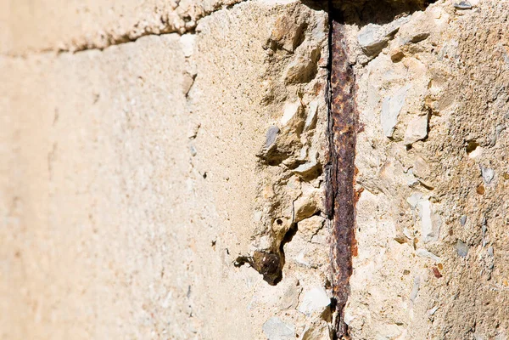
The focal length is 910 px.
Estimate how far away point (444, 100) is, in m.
0.451
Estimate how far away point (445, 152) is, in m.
0.454
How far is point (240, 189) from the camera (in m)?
0.528
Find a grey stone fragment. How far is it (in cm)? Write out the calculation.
Pixel: (393, 110)
Edge pixels: (383, 133), (406, 85)
Size in pixels = √((406 - 383)² + (133 - 85)²) = 53 px
Actual size ≈ 2.8 cm
Depth = focal length × actual size / size in pixels = 910 × 2.8 / 53 = 48.1 cm
